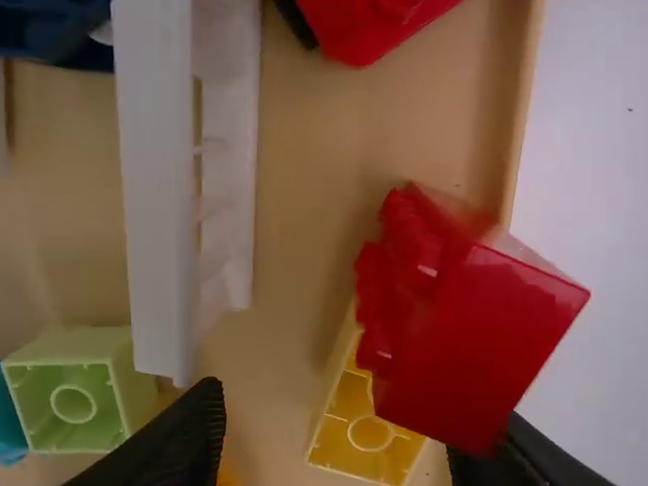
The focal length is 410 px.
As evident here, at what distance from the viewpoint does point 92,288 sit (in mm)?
132

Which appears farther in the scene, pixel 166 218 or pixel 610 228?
pixel 610 228

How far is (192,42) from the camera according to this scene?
0.237 ft

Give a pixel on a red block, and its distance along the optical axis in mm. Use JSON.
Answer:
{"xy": [478, 343], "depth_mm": 58}

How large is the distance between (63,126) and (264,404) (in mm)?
107

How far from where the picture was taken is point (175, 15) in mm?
68

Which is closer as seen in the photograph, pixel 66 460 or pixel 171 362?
pixel 171 362

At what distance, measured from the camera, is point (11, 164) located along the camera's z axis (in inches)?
4.80

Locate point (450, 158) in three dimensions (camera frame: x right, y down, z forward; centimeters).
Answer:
(3.5, -2.3, 11.3)

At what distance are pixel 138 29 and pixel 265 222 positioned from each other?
0.201 feet

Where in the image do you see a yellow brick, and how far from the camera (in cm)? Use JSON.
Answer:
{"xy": [369, 438], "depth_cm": 11.8}

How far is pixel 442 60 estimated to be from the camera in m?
0.105

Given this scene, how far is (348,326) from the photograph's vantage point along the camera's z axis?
119 mm

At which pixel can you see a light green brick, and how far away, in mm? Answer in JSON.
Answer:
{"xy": [79, 389], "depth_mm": 117}

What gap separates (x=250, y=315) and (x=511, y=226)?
0.084 m

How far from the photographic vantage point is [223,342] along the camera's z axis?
13.5cm

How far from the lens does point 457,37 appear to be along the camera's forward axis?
0.103 meters

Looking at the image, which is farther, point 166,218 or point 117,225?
point 117,225

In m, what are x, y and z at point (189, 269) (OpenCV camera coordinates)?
(-0.027, 0.005, 0.083)

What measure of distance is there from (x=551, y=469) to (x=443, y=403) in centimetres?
1.6
